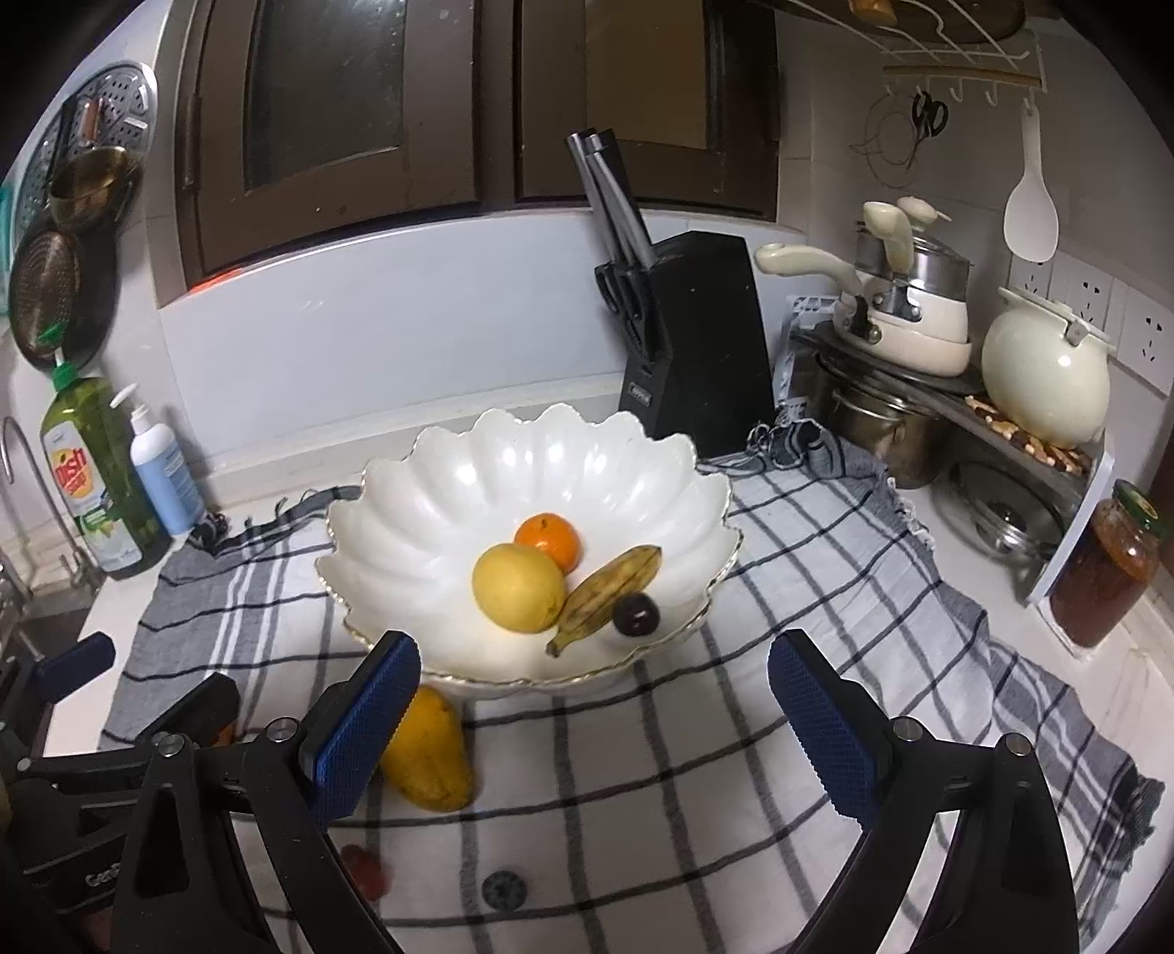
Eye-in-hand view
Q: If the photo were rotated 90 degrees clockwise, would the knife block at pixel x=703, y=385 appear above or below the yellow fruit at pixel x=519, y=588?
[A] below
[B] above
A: A
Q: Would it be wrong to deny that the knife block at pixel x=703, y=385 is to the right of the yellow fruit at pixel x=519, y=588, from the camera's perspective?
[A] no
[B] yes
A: B
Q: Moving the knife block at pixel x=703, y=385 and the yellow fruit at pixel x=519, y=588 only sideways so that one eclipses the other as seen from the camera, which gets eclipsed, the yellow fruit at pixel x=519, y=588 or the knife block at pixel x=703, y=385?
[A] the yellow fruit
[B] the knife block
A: B
